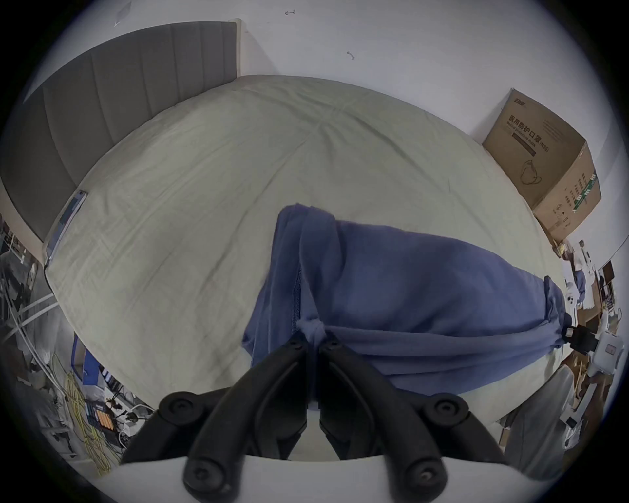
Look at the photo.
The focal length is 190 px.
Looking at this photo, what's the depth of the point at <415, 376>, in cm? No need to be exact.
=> About 11 cm.
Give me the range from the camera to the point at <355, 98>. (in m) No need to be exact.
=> About 0.48 m.
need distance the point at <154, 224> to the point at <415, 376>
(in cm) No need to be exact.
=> About 29 cm.
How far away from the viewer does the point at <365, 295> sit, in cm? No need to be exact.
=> About 14 cm.
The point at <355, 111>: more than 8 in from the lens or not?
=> Yes.
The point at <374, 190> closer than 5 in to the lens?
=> No.
